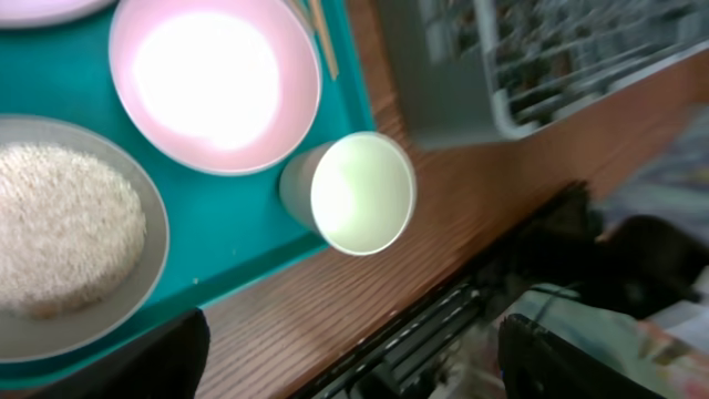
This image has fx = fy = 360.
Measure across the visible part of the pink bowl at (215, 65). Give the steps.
Physical size ~ 11.7 cm
Opposite edges: (116, 87), (320, 87)
Size in pixels = 320 - 116 = 204 px
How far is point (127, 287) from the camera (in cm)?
21.4
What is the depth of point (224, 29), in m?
0.237
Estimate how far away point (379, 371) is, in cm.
33.8
